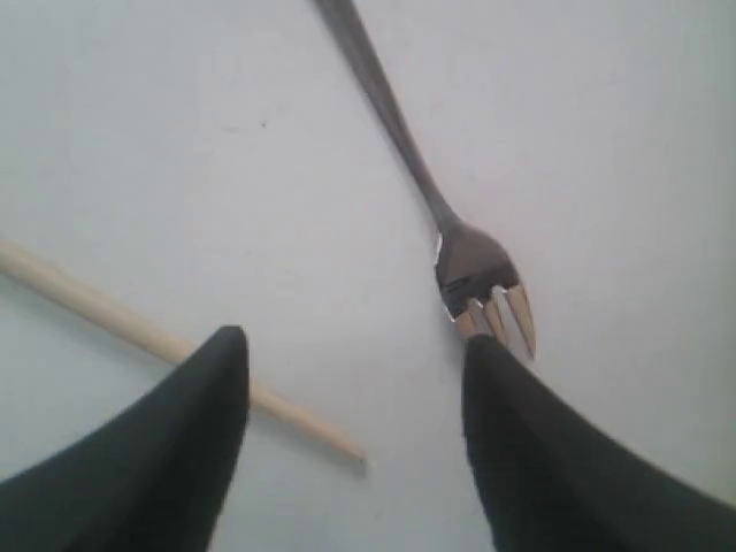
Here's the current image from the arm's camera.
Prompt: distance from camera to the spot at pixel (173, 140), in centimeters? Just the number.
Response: 16.1

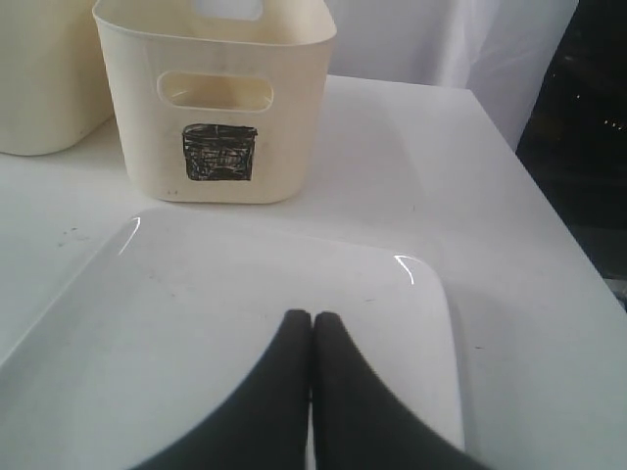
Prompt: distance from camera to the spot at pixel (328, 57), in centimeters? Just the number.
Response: 38.0

